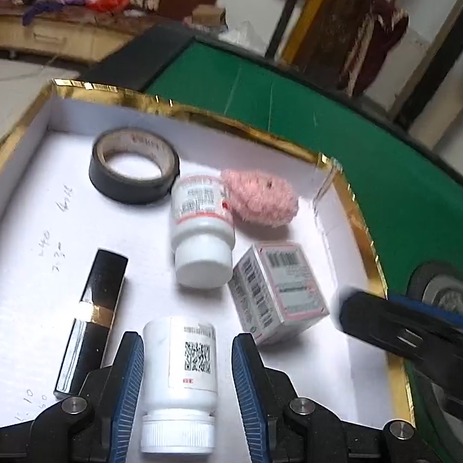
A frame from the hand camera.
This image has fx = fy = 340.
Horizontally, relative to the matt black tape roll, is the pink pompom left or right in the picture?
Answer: right
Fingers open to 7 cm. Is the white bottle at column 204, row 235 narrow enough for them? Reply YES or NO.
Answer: YES
